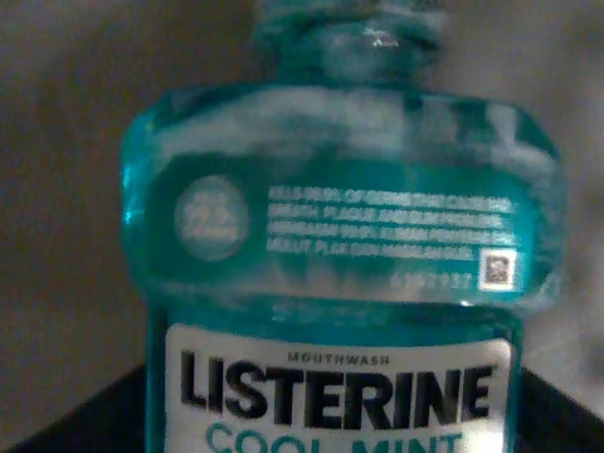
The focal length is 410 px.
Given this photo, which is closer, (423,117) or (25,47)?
(423,117)

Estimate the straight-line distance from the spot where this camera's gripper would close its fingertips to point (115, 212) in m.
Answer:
0.061

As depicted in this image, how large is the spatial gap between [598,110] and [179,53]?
93mm

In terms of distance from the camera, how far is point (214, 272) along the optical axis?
0.061 metres

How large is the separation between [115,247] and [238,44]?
54 millimetres

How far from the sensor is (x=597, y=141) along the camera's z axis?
8.6cm

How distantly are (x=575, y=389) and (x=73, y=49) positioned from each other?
5.49 inches

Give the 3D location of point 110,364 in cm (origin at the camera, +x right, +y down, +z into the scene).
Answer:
(-4.6, 3.3, 10.1)

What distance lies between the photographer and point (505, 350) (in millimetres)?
63

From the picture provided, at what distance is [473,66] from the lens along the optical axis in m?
0.087

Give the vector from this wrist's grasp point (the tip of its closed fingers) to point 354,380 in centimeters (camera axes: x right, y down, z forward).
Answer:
(0.2, -1.2, -3.6)

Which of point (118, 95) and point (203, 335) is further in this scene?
point (118, 95)

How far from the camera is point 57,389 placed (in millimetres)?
104

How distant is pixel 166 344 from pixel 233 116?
3.6 cm

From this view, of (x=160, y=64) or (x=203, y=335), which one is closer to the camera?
(x=203, y=335)

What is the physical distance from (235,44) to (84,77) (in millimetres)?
35

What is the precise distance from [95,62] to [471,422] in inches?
4.05

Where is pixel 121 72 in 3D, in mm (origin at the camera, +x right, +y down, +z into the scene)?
(-40, -34, 93)

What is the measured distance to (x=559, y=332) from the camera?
0.300 feet

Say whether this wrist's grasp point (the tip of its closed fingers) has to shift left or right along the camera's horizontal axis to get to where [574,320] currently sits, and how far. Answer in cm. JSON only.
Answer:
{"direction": "right", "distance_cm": 5.8}

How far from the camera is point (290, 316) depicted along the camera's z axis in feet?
0.196

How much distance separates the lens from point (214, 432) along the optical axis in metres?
0.062

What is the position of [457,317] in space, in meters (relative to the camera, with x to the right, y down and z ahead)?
(0.023, 0.014, 0.059)

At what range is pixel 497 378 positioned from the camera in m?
0.062
